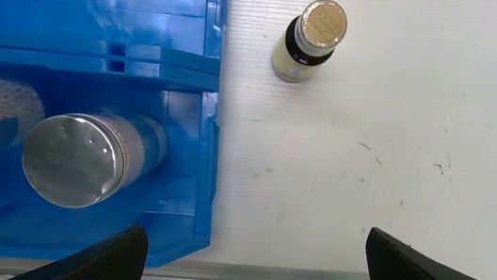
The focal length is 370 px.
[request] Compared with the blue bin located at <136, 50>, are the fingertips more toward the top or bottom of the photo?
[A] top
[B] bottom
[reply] B
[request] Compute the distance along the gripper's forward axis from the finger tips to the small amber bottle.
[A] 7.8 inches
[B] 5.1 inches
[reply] B
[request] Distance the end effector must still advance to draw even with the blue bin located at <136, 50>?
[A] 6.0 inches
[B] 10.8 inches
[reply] A
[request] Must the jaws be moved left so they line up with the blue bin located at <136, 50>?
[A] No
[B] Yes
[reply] B
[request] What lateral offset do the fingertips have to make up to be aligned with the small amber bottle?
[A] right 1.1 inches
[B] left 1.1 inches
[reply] A
